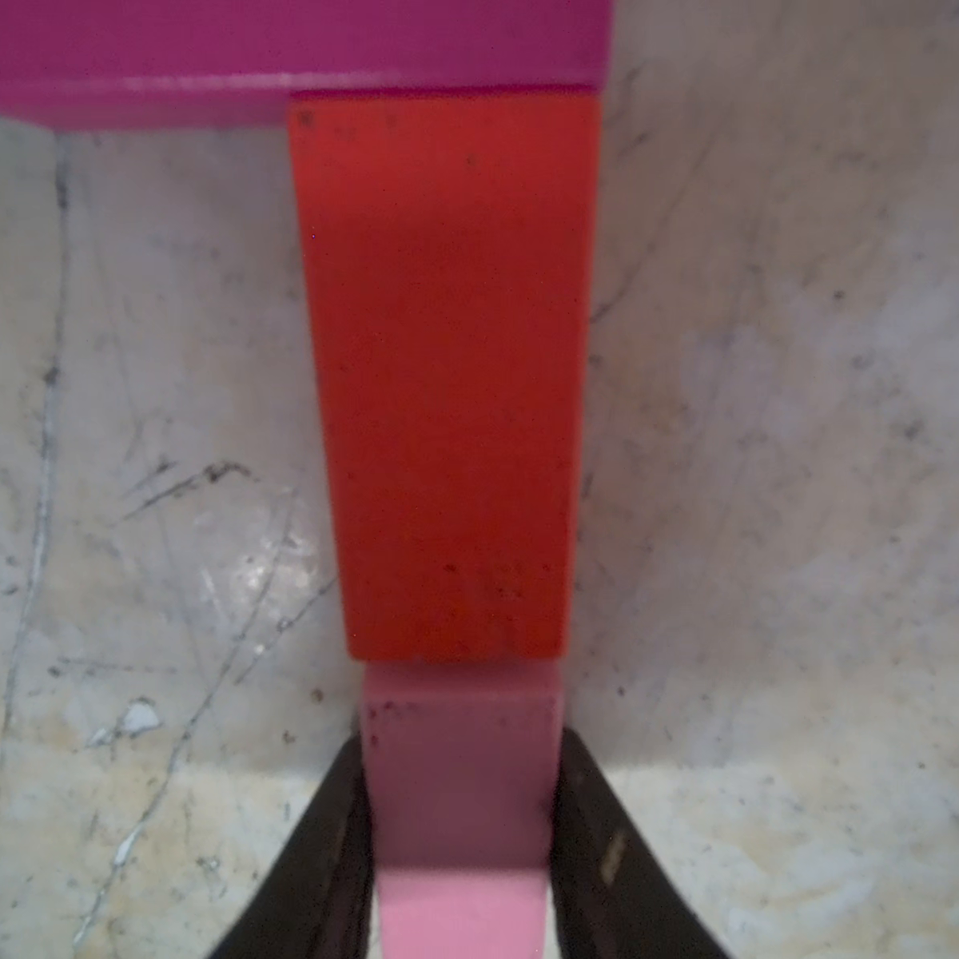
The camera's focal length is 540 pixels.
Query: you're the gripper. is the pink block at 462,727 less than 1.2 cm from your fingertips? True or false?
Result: false
